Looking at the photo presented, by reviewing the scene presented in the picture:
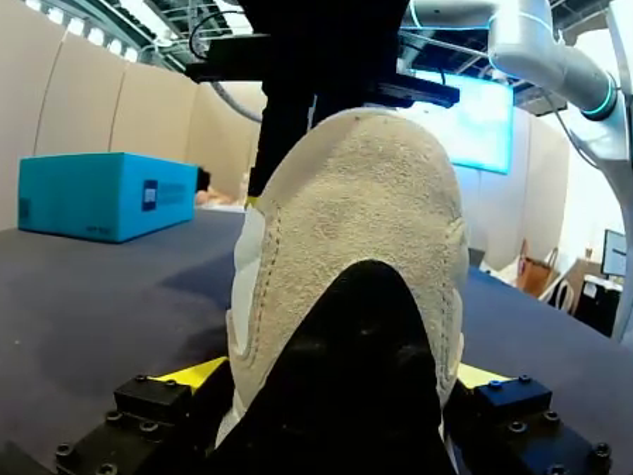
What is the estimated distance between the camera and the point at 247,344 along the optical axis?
0.081 metres

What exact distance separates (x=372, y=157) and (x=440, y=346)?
2.36 inches

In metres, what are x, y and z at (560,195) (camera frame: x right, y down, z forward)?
(2.328, -0.440, 2.142)

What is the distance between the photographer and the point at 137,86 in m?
1.994

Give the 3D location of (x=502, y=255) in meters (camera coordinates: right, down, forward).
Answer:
(1.530, 0.140, 2.117)

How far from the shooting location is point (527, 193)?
2.056 m

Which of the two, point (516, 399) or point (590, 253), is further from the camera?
point (590, 253)

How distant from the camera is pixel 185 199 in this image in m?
0.669

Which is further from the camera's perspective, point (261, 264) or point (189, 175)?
point (189, 175)

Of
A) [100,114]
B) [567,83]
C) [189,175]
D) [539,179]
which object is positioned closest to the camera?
[567,83]

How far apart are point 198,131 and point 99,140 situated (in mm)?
965

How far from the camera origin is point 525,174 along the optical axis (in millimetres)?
2024

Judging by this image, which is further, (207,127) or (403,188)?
(207,127)

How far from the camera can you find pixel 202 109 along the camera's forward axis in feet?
8.271

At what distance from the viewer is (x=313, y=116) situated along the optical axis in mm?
135

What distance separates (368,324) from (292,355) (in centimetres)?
2.1

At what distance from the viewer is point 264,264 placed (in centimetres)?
8.6

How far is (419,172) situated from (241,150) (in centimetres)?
260.0

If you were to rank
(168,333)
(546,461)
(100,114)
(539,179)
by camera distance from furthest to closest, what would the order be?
1. (539,179)
2. (100,114)
3. (168,333)
4. (546,461)

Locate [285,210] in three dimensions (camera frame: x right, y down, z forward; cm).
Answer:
(-0.9, -0.8, 8.8)

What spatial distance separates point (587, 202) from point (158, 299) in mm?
3264

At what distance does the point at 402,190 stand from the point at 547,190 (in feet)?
9.558

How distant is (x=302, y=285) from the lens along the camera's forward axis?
82 mm
